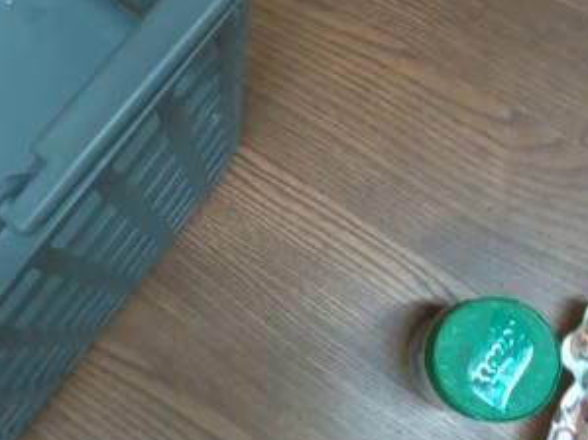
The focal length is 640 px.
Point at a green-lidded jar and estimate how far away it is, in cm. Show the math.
Position in the image: (482, 346)
Edges: (485, 299), (485, 419)
Size in pixels = 419 - 299 = 120 px
Actual size: about 6.3 cm
Distance = focal length * actual size / size in pixels = 640 * 6.3 / 120 = 33.6 cm
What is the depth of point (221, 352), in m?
0.431
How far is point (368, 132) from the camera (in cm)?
44.8
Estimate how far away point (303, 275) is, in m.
0.435
